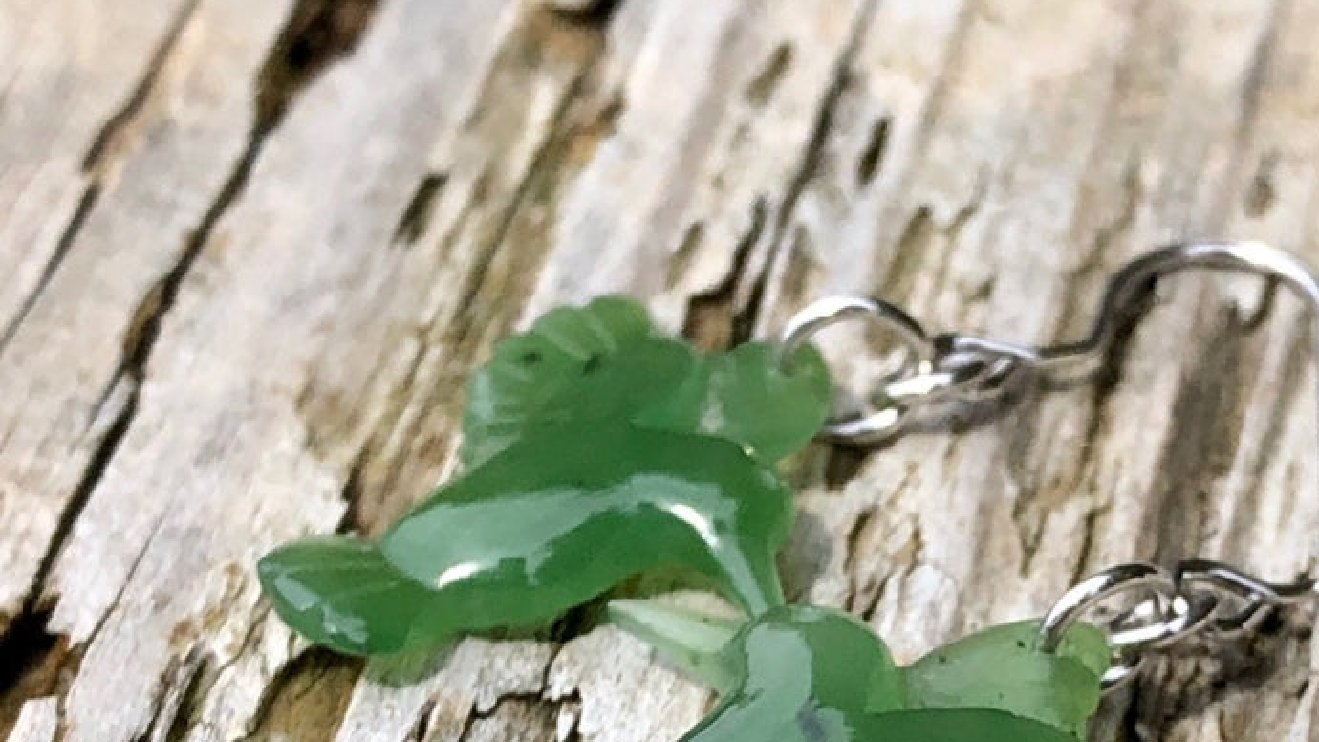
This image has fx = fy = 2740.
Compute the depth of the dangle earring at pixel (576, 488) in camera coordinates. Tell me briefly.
Roughly 99 millimeters.
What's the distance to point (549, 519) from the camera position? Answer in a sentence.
That's 98 millimeters.
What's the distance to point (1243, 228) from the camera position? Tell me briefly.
Around 114 millimeters.
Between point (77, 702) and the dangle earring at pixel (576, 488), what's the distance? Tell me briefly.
About 19 millimeters, straight-line.
